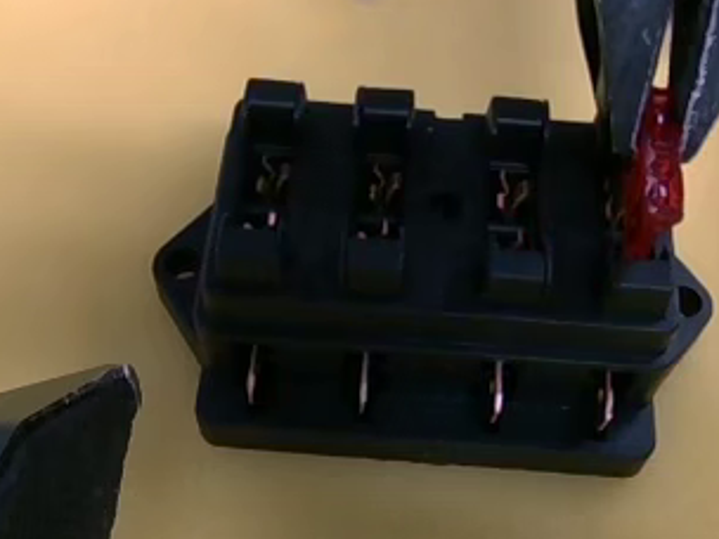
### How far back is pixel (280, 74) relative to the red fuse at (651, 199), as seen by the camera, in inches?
2.6

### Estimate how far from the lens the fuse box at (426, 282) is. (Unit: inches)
5.0

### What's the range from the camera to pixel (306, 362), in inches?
5.4

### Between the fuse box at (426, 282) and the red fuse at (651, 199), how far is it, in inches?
1.2

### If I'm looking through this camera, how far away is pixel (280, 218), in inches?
5.2

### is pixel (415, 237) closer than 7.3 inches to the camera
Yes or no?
Yes

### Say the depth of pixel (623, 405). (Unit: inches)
5.4

